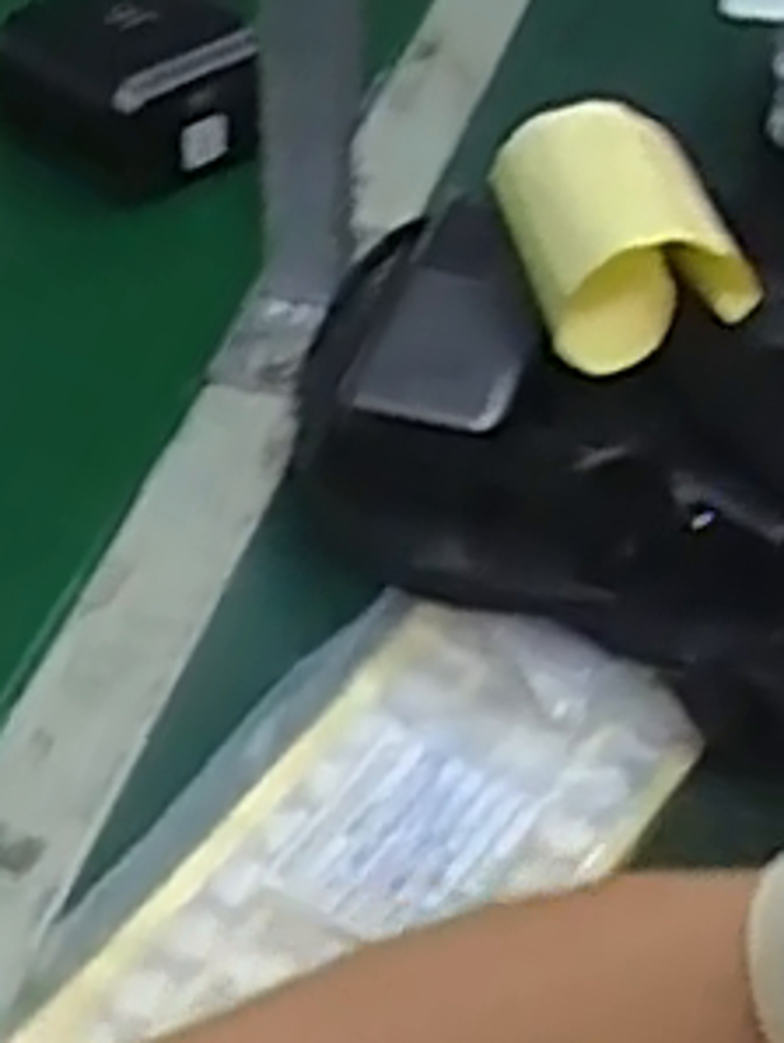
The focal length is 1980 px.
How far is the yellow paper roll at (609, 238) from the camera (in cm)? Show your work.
Opposite edges: (541, 111), (646, 359)
Actual size ≈ 8.9 cm
Size in pixels = √((646 - 541)² + (359 - 111)²) = 269 px
Distance from the camera = focal length · actual size / size in pixels = 1980 · 8.9 / 269 = 65.5 cm
